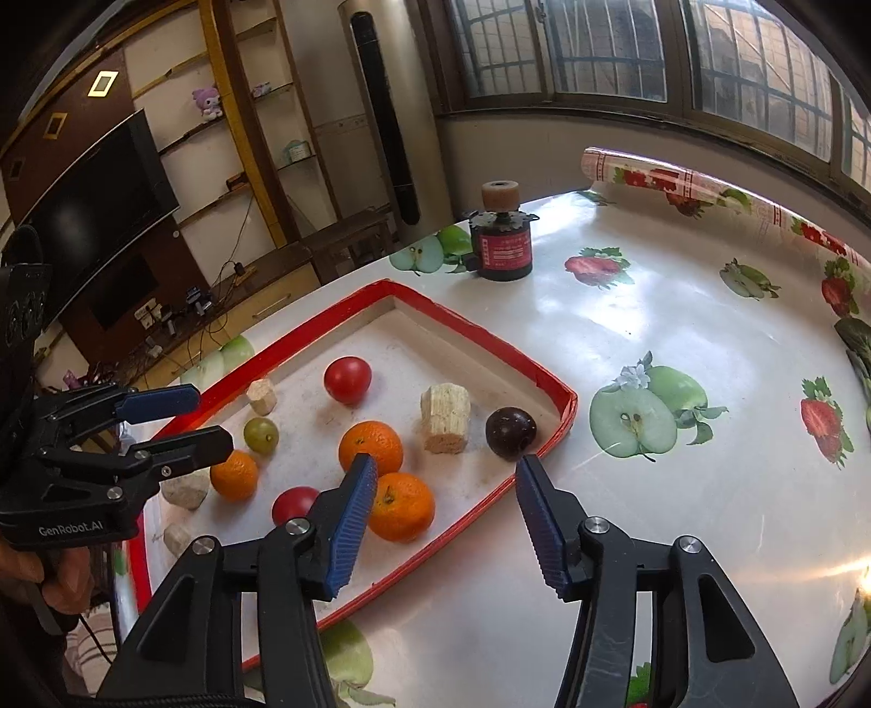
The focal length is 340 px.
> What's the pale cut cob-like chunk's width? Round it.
~3cm
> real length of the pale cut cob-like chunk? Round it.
~4cm
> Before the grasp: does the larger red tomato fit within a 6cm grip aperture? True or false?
True
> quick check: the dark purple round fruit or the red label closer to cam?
The dark purple round fruit
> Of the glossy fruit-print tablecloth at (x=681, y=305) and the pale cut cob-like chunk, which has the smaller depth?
The pale cut cob-like chunk
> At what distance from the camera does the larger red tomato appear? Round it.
~22cm
